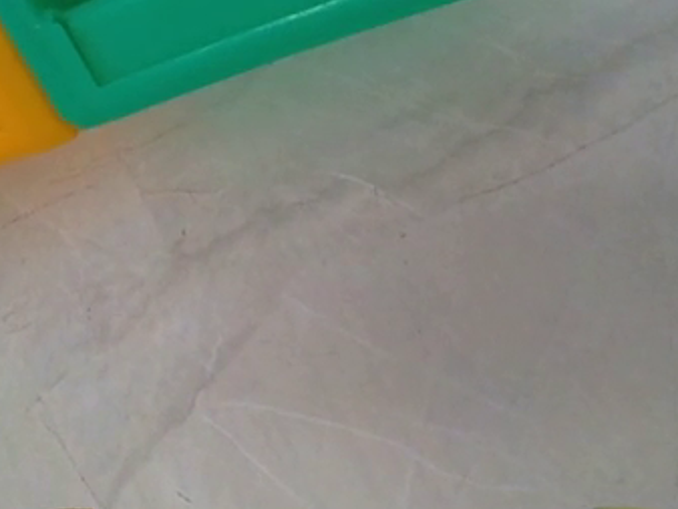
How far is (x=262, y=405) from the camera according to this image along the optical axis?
19.6 centimetres

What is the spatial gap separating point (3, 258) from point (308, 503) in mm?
134

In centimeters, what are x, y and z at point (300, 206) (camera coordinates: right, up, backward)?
(-1.0, 1.2, -20.4)

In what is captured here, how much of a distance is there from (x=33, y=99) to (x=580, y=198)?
14.0 centimetres

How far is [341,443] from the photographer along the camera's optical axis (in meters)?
0.18

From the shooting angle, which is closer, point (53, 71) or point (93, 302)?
point (53, 71)

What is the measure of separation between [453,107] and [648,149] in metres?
0.05

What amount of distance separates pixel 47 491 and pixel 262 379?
76mm

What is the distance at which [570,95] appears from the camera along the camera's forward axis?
0.18 metres

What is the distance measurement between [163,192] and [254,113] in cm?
3.5

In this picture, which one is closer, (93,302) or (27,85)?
(27,85)

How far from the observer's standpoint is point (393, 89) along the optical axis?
20.0 centimetres

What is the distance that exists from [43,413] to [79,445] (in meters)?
0.02

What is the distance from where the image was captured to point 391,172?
0.20m

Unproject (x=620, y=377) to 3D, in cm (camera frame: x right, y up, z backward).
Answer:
(5.7, -2.5, -16.0)

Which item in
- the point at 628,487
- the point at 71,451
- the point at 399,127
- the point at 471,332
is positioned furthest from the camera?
the point at 71,451

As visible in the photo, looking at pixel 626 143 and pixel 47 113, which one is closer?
pixel 626 143

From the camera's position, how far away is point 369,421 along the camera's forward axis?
182 mm

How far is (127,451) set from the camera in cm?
21.2

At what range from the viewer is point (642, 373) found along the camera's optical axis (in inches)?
6.23

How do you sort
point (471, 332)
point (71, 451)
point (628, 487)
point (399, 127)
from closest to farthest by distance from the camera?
point (628, 487)
point (471, 332)
point (399, 127)
point (71, 451)

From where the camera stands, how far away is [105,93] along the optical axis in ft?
0.65

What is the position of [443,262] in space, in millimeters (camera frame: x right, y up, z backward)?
(24, -2, -183)
